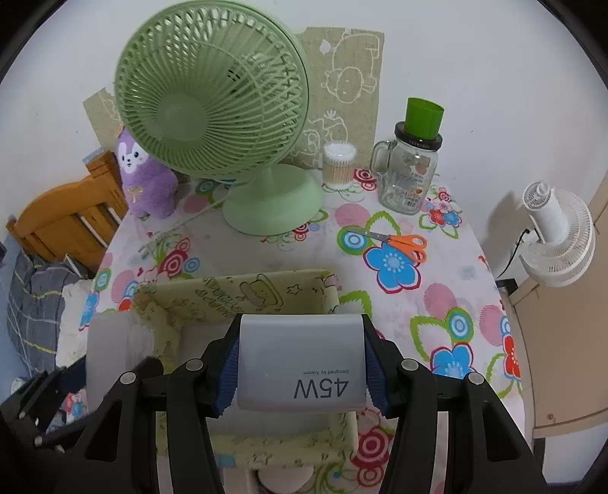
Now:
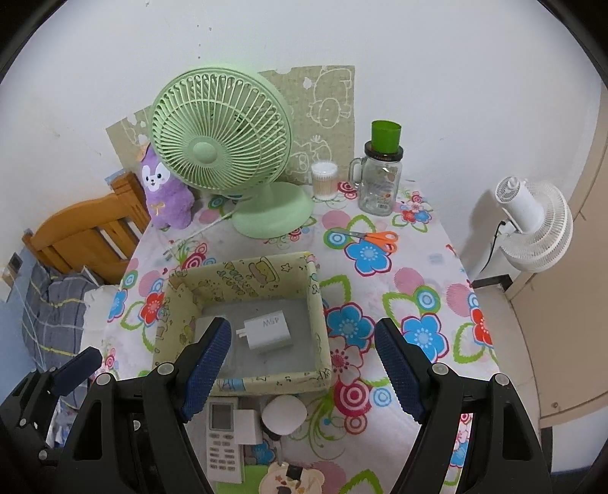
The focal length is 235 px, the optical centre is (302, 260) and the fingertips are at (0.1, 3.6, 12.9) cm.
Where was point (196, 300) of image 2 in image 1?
[172, 320]
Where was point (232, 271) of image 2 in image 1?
[217, 290]
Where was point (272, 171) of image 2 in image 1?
[277, 148]
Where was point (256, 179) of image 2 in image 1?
[254, 158]
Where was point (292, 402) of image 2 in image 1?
[298, 470]
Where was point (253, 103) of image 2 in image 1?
[256, 49]
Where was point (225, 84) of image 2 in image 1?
[216, 22]
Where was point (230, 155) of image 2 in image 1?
[217, 122]
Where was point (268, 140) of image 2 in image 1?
[274, 102]
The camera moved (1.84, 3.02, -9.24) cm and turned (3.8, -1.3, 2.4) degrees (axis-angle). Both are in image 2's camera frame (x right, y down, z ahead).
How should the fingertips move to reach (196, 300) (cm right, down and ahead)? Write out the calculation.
In image 1: (172, 320)
Lens distortion: too large to triangulate
Depth ≈ 32.6 cm
Right of the camera ≈ -16.0 cm
Down from the camera ≈ 6.1 cm
From the fingertips = (right, down, depth) - fingertips = (-16.0, 6.1, 32.6) - (0.1, 3.6, 12.9) = (-16.1, 2.5, 19.7) cm
Between the fingers? no
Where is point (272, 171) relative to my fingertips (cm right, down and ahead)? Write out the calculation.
In image 1: (277, 148)
Lens distortion: small
With the camera's turn undone = (277, 148) rotated by (-3.8, 1.3, -2.4) degrees = (279, 168)
Shift in x = 279 - 272 = 7 px, too small to triangulate
Depth ≈ 31.8 cm
Right of the camera ≈ -4.2 cm
Down from the camera ≈ -12.8 cm
From the fingertips = (right, down, depth) - fingertips = (-4.2, -12.8, 31.8) - (0.1, 3.6, 12.9) = (-4.3, -16.4, 18.9) cm
Between the fingers? no
